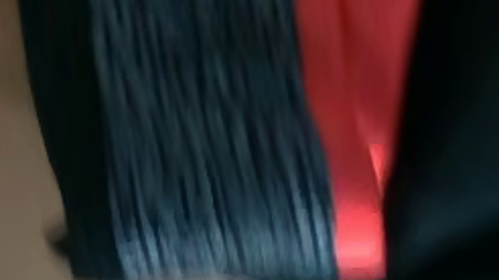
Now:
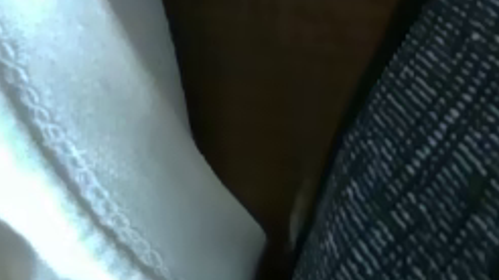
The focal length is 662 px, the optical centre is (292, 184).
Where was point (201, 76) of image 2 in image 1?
out of view
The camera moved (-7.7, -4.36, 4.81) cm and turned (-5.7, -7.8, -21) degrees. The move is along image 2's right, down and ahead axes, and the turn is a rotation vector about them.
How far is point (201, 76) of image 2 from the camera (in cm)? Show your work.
Match in image 1: out of view, so can't triangulate
Depth ≈ 10.5 cm
